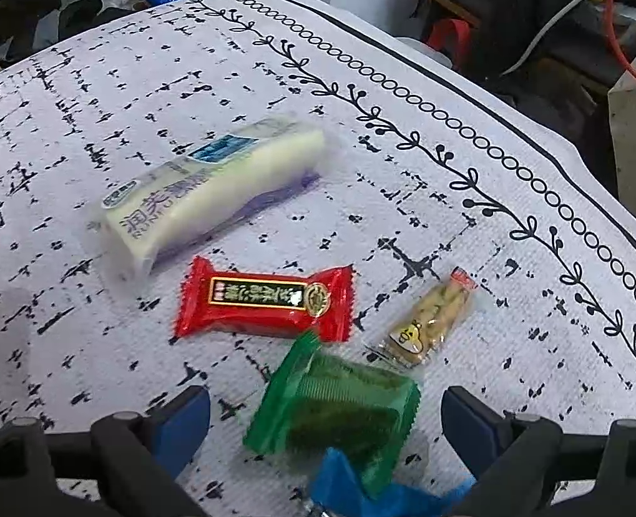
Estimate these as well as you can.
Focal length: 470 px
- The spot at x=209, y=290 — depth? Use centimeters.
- roughly 18.3 cm
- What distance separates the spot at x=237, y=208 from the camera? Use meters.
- roughly 0.214 m
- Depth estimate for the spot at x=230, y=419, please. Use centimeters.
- roughly 16.7 cm
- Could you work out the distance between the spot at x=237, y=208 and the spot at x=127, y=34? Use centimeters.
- roughly 22.0 cm
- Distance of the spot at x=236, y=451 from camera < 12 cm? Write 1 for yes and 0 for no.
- 0
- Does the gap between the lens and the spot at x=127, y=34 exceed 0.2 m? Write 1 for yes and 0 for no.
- 1
